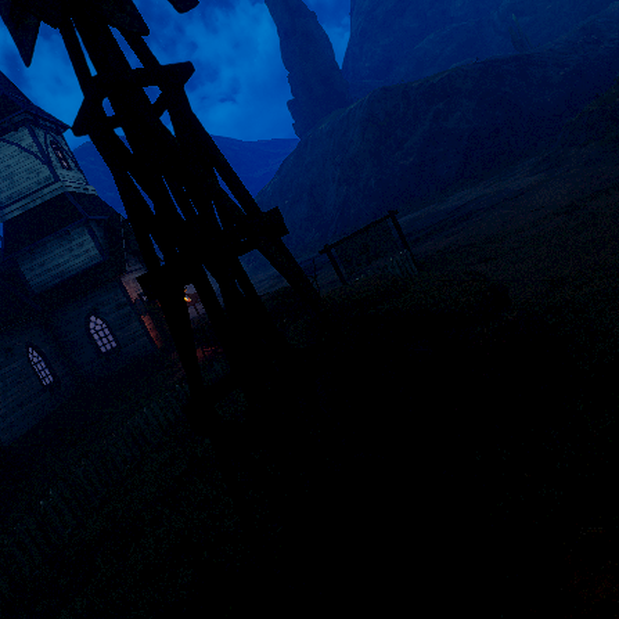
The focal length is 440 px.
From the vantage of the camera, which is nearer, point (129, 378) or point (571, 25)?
point (129, 378)

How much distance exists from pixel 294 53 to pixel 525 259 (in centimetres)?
7337

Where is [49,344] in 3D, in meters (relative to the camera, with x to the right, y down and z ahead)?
(-11.97, 1.51, 20.46)

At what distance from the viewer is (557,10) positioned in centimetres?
5504

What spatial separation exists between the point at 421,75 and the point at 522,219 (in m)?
72.1

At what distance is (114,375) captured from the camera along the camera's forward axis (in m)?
21.7

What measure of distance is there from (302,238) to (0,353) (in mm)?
39519

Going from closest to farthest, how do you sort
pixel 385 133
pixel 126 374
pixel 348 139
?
1. pixel 126 374
2. pixel 385 133
3. pixel 348 139

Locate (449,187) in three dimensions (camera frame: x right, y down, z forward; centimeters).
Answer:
(1174, -1032, 3646)

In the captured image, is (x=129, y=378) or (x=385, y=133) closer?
(x=129, y=378)

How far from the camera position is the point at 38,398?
60.4ft

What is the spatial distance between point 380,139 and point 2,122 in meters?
34.8

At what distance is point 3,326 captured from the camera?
1737 centimetres

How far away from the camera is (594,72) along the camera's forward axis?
3625 cm

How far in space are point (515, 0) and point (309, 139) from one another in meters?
37.4

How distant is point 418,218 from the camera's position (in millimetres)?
29918

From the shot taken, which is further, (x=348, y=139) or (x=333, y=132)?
(x=333, y=132)

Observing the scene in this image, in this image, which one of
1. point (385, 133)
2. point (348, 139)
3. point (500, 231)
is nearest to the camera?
point (500, 231)

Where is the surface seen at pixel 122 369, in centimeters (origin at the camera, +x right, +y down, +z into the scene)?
(-894, 275, 2145)

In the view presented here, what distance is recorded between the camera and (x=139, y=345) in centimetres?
2136

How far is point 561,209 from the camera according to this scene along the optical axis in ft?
48.0

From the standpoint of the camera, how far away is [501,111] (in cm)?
3664

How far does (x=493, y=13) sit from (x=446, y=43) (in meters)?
8.42
